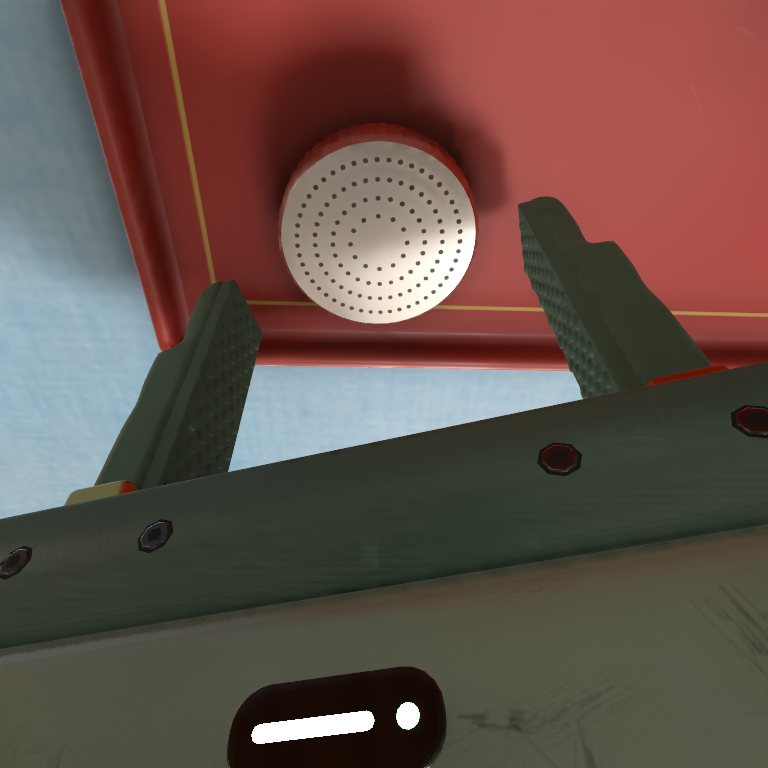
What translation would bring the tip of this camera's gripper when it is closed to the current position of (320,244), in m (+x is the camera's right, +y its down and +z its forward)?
(-0.018, -0.011, 0.012)

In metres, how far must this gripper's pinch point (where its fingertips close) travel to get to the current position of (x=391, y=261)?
0.02

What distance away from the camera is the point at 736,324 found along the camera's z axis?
202mm

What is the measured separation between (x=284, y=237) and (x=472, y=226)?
5.7cm

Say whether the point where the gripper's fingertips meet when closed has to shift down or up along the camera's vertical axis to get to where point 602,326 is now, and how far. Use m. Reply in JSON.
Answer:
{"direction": "down", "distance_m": 0.021}

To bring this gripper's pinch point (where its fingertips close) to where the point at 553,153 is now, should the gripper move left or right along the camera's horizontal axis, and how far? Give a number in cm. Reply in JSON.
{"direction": "right", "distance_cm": 5.2}

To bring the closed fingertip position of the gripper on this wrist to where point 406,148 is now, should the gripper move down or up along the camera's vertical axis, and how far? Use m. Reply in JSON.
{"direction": "up", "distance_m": 0.033}

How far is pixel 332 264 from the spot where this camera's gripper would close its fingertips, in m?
0.02

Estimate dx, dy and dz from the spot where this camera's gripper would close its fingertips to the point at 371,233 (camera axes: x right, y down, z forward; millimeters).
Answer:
(-3, -14, 10)

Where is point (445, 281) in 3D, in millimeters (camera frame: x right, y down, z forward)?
(20, -33, 171)

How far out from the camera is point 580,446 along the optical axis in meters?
0.06

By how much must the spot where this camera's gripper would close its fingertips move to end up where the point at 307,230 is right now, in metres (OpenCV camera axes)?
(-0.022, -0.015, 0.009)

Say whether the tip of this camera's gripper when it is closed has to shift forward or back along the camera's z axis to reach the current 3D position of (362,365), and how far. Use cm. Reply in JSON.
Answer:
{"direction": "forward", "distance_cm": 4.5}

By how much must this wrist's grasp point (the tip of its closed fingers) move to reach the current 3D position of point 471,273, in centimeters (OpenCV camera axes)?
(3.2, -0.7, 3.5)

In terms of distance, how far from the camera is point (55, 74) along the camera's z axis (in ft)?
0.48

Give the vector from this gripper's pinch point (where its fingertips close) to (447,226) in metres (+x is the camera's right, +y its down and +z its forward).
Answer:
(0.020, -0.016, 0.010)

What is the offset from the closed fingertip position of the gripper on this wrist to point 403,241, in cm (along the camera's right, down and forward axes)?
(0.7, -1.2, 1.2)

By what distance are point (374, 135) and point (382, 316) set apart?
0.188 feet

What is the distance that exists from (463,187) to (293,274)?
5.8 cm

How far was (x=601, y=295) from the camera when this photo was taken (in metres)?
0.10
